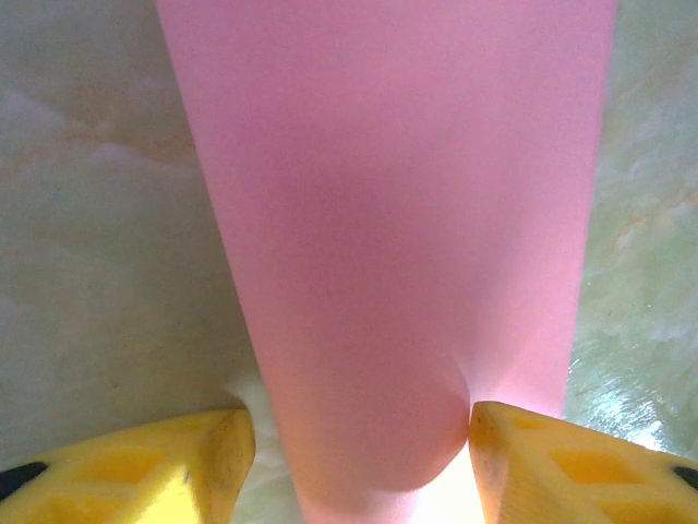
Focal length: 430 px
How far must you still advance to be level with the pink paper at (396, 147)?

roughly 12 millimetres

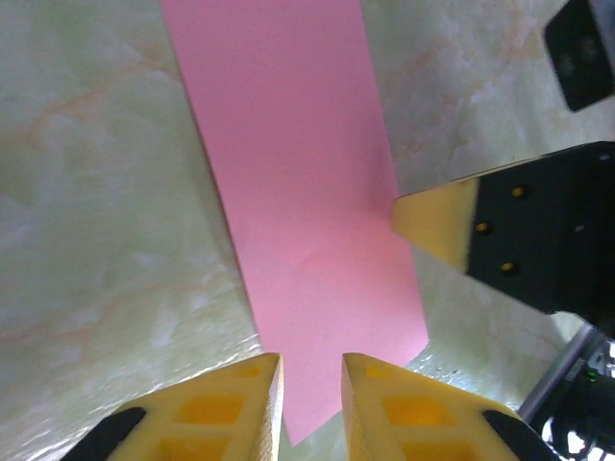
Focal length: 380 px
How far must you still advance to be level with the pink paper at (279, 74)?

roughly 99 millimetres

